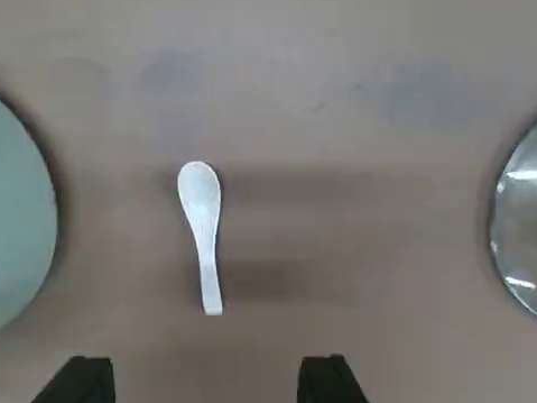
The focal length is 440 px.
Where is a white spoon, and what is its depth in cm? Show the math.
Location: (202, 232)
Edges: (199, 161), (201, 299)
Size in pixels = sqrt((201 - 199)^2 + (299 - 161)^2) = 138 px
Real size: about 13.1 cm
Distance = focal length * real size / size in pixels = 440 * 13.1 / 138 = 41.8 cm
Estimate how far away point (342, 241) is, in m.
0.395
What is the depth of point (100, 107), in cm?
37.0
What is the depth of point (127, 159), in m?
0.382
